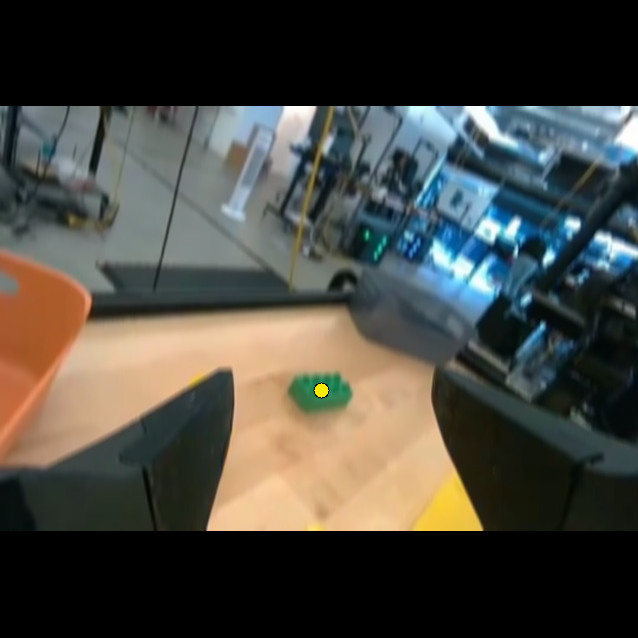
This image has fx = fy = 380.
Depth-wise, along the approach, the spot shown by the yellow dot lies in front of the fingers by 0.238 m.
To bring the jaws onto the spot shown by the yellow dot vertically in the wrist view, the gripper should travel 0.139 m down.
